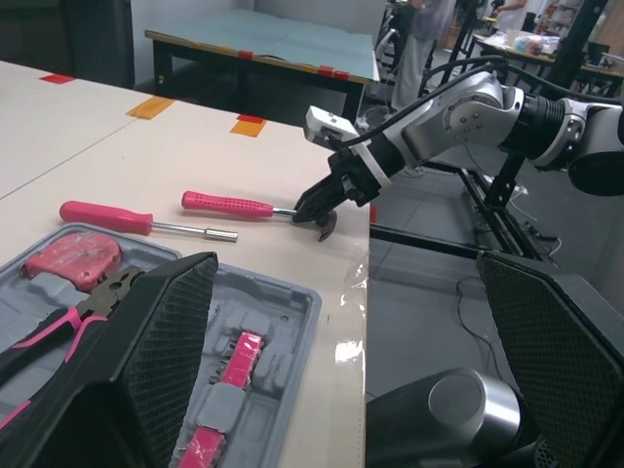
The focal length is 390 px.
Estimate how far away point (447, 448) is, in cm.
35.1
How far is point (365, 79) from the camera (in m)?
1.189
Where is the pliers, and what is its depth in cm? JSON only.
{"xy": [65, 322], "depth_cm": 25.9}
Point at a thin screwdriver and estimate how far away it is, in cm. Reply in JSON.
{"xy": [120, 219], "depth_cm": 37.1}
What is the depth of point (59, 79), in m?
0.707
